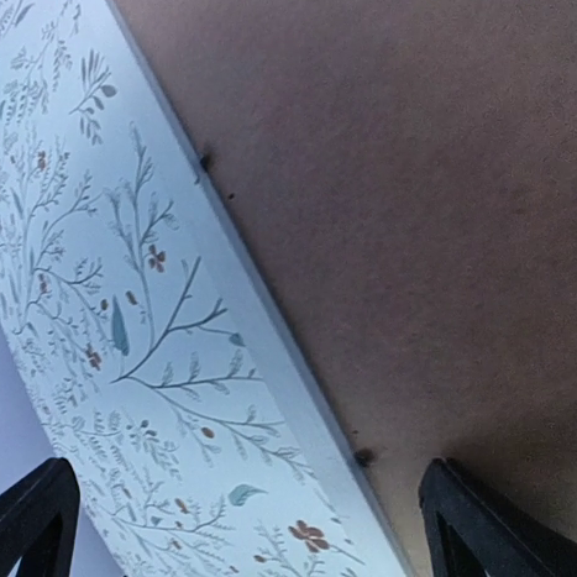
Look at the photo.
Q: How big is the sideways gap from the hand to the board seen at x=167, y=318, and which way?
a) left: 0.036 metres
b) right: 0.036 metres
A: a) left: 0.036 metres
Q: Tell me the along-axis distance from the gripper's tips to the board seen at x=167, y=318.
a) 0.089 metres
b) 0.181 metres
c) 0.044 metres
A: a) 0.089 metres
